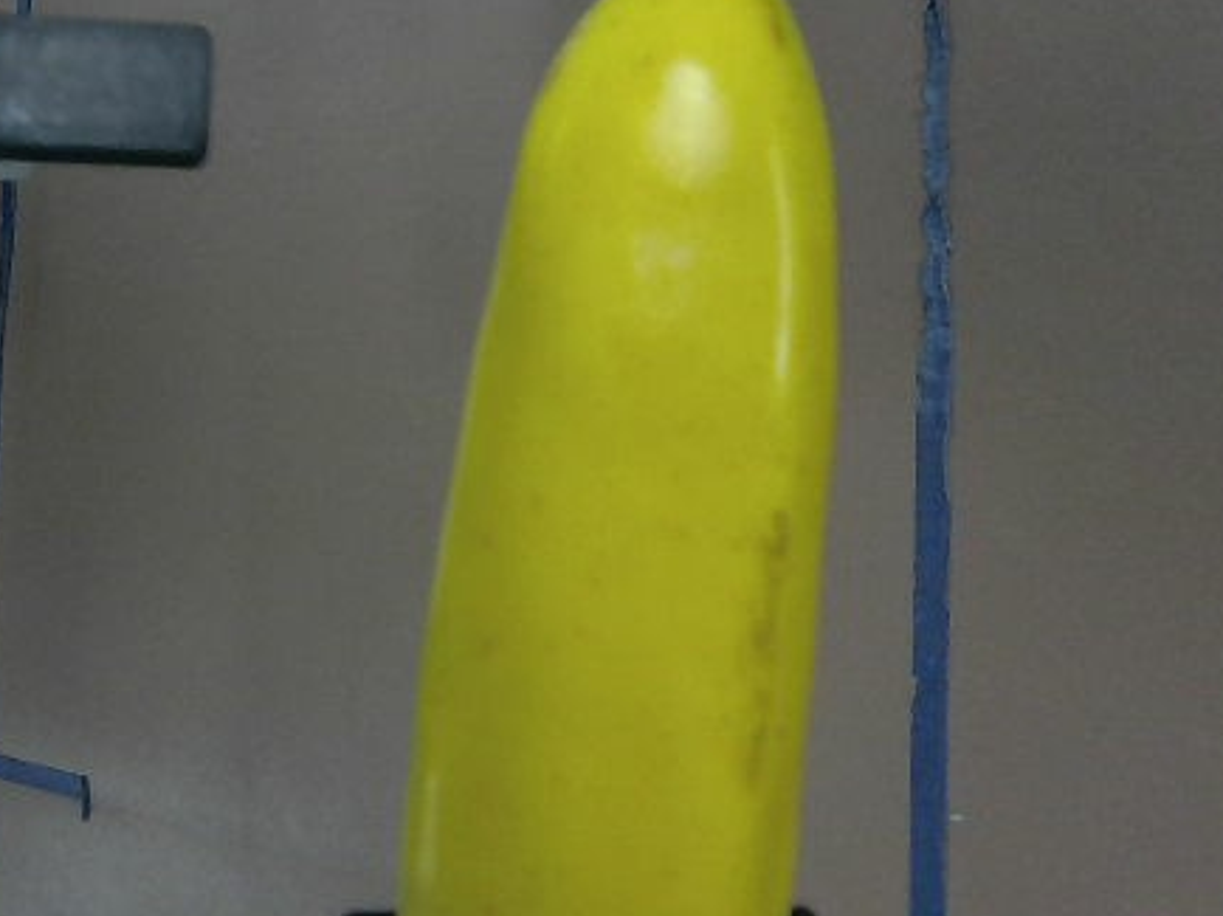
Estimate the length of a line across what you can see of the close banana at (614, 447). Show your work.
Actual size ≈ 3.6 cm
Endpoints: (463, 434), (828, 467)
Apparent size = √((828 - 463)² + (467 - 434)²) = 366 px
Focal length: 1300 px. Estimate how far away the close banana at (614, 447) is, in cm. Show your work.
Depth = focal length · actual size / apparent size = 1300 · 3.6 / 366 = 12.8 cm
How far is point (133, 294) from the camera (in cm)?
54.2
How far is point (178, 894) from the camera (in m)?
0.496
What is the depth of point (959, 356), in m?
0.371
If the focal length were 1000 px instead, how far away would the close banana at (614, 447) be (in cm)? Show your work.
Depth = focal length · actual size / apparent size = 1000 · 3.6 / 366 = 9.8 cm
